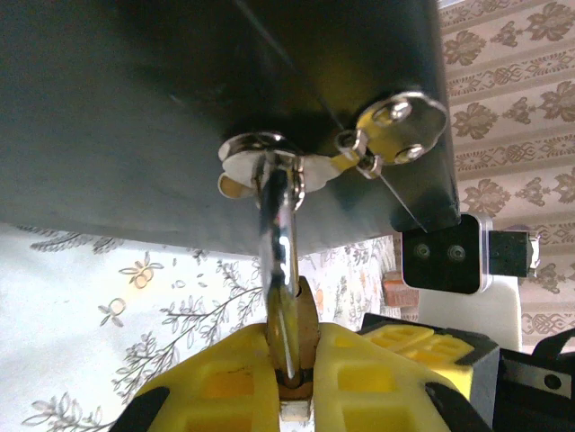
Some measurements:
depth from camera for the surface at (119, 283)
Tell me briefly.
I'd estimate 12.1 cm.

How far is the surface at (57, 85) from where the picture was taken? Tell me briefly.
Estimated at 4.8 cm.

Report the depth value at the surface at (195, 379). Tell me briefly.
It's about 6.7 cm away.

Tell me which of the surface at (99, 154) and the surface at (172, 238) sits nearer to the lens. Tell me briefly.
The nearer one is the surface at (99, 154).

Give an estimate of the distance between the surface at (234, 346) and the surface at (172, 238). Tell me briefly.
~5.5 cm

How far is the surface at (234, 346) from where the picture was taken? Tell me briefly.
Around 8.0 cm.

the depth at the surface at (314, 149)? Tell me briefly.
Maybe 6.9 cm.

